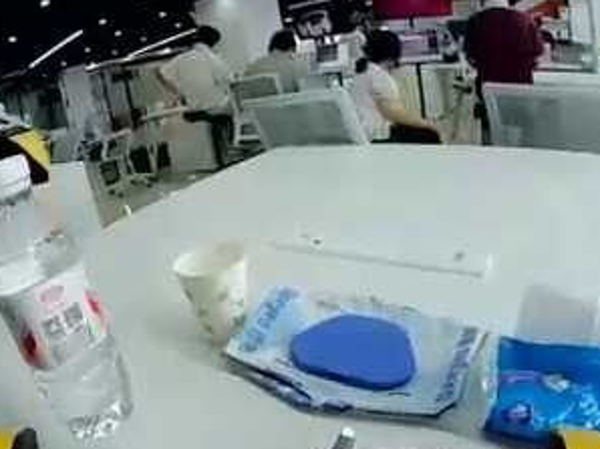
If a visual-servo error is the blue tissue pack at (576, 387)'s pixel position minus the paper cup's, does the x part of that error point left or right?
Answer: right
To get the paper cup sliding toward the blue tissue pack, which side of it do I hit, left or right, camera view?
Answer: left
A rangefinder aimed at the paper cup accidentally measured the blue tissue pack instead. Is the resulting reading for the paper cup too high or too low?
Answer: too low
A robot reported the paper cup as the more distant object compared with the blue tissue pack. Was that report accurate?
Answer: yes
